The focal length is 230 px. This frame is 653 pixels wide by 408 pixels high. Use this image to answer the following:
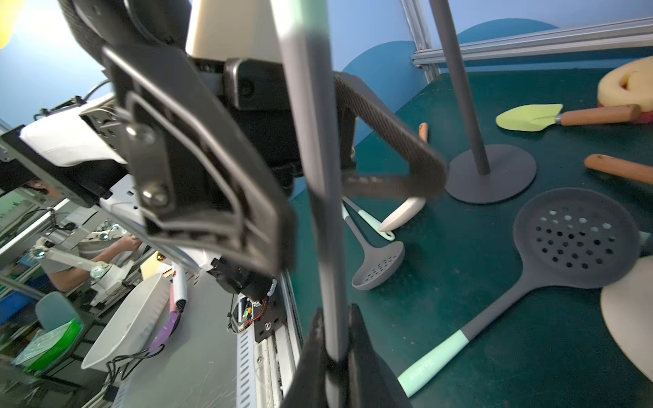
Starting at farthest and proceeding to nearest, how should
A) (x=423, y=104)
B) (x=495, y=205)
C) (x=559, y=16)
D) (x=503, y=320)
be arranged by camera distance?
(x=423, y=104), (x=559, y=16), (x=495, y=205), (x=503, y=320)

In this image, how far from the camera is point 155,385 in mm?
515

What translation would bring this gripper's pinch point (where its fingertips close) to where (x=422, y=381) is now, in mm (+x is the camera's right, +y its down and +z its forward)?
(107, 157, 173)

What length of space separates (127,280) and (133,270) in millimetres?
102

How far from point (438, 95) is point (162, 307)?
1.062 m

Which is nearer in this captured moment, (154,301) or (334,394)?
(334,394)

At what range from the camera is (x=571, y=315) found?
24.2cm

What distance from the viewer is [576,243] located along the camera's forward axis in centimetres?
26.1

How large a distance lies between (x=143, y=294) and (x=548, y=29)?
4.234 ft

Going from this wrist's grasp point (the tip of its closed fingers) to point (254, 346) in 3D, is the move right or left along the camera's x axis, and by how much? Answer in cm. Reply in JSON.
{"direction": "left", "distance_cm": 14.3}

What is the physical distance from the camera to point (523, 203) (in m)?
0.345

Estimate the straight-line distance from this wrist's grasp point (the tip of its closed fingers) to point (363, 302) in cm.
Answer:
31.7

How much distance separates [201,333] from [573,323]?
66.4 cm

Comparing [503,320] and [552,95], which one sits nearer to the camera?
[503,320]

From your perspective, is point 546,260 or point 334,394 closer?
point 334,394

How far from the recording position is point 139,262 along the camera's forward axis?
1241 mm

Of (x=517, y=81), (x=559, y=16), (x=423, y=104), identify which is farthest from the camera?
(x=423, y=104)

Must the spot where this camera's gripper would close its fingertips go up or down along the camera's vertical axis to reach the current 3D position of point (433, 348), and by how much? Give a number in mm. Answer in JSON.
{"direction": "down", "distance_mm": 131}

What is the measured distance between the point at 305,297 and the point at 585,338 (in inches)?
15.04

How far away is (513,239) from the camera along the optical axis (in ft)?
1.056

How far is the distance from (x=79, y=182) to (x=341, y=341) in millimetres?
413

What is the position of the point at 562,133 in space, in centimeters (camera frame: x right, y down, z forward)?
(40.2, -9.1, 38.9)

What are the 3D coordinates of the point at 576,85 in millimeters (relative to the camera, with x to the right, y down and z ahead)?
(479, -187, 436)

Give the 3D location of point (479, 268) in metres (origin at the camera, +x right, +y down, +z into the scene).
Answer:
(0.214, 0.102, 0.321)

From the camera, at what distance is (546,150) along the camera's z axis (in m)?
0.382

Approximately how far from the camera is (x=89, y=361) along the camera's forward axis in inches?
25.03

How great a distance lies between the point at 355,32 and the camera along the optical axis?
27.01 inches
